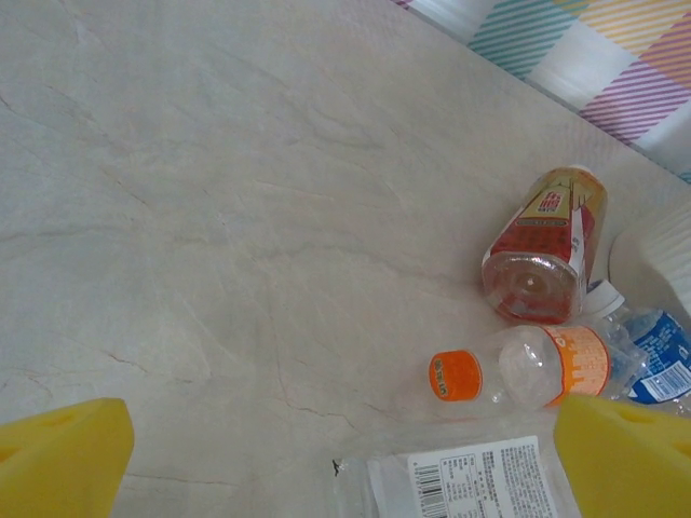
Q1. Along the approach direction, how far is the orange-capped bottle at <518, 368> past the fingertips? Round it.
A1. 14 centimetres.

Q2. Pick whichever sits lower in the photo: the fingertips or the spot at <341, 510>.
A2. The spot at <341, 510>.

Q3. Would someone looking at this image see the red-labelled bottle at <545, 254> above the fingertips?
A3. Yes.

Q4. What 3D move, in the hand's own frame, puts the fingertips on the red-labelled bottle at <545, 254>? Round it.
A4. 14 centimetres right; 5 centimetres down; 19 centimetres forward.

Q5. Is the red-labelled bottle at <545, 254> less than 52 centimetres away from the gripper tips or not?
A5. Yes.

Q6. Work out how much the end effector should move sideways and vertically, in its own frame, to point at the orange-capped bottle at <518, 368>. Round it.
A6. 11 centimetres right; 10 centimetres down.

